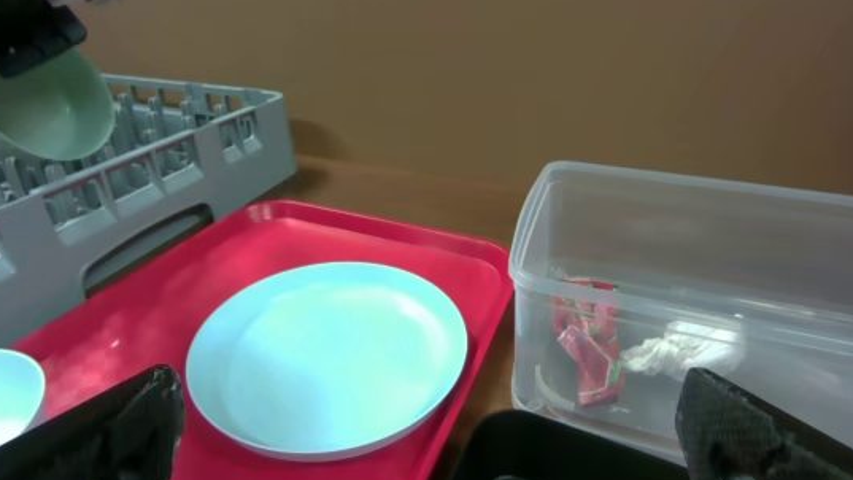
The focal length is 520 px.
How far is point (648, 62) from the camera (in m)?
0.53
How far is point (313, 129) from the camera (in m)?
0.70
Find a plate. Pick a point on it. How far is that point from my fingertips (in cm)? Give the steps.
Where the fingertips would meet: at (429, 391), depth ≈ 9.5 cm
Plate: at (331, 358), depth ≈ 35.8 cm
Ahead = object depth - fingertip depth = 35.8 - 9.5 = 26.3 cm
Right of the fingertips ≈ -6.9 cm
Down from the fingertips ≈ 7.4 cm
Total distance = √(ahead² + right² + down²) = √(26.3² + (-6.9)² + 7.4²) = 28.2 cm
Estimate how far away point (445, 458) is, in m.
0.29
